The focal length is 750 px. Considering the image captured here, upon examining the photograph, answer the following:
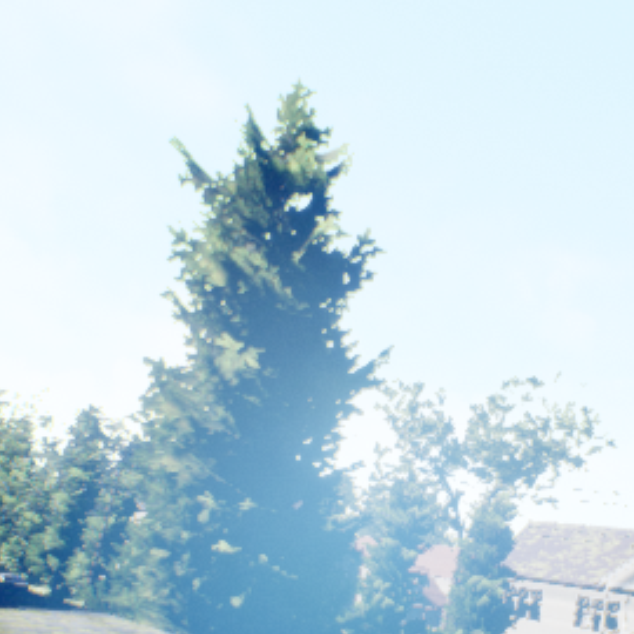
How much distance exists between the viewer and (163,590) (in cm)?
1586

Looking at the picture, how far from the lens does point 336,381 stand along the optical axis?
16.7 meters

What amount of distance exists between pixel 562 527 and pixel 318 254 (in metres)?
38.5

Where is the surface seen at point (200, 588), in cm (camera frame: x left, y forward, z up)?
(245, 1577, -582)

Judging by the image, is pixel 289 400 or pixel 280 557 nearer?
pixel 280 557

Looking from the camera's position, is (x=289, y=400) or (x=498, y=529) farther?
(x=498, y=529)

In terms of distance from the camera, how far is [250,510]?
15.2 metres

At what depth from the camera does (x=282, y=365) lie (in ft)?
55.0

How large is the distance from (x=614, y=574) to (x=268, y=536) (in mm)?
25703

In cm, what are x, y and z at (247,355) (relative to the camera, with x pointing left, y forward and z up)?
(129, 1550, -90)

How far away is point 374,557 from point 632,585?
13808 mm

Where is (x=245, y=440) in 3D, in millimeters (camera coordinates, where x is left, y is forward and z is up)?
(1405, 15655, -2628)

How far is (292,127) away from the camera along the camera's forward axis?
17951 mm

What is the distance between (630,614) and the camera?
38055 millimetres

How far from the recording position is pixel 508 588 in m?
46.3

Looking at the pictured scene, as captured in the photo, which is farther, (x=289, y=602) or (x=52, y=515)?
(x=52, y=515)

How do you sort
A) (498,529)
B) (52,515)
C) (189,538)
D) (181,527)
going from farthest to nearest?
(52,515) > (498,529) > (181,527) > (189,538)

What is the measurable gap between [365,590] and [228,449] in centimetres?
2527

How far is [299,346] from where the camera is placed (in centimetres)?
1624

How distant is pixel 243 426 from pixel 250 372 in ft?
3.74

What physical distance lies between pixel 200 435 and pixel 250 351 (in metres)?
2.45

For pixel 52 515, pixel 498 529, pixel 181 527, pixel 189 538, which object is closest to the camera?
pixel 189 538

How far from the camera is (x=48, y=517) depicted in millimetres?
62492
